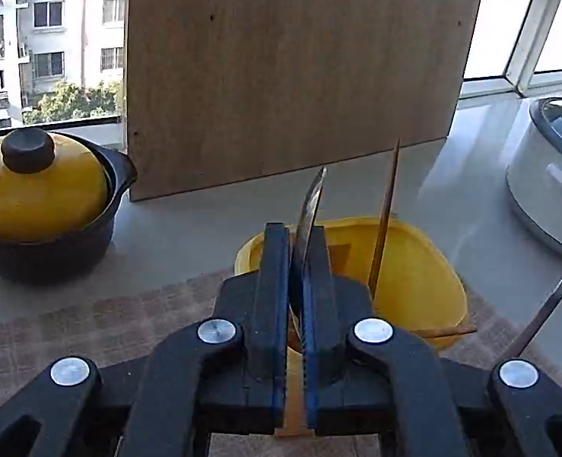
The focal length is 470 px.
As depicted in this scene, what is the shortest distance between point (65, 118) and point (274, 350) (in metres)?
0.573

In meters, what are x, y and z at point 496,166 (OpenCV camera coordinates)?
(0.366, -0.092, 0.736)

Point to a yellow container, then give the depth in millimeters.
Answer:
(411,287), 355 millimeters

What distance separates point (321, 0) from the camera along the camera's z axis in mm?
491

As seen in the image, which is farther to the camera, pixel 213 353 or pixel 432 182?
pixel 432 182

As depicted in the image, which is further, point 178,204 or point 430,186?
point 430,186

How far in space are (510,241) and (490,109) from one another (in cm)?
45.7

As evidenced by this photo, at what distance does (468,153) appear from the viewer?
756 millimetres

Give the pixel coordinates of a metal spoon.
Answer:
[312,207]

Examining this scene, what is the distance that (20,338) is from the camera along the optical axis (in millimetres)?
355

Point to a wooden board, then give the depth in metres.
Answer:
[296, 5], 0.480 metres

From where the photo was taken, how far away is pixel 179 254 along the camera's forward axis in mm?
478

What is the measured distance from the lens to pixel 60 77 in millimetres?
516

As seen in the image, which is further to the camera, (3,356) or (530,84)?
(530,84)

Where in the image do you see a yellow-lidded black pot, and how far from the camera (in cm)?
(34, 203), 35.5 cm

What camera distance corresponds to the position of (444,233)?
0.580 metres

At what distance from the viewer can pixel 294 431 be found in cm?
34.2

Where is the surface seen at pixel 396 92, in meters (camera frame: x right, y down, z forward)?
(0.169, -0.194, 0.647)

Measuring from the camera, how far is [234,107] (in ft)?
1.696

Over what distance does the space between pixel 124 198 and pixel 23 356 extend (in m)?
0.233

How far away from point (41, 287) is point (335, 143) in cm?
42.4
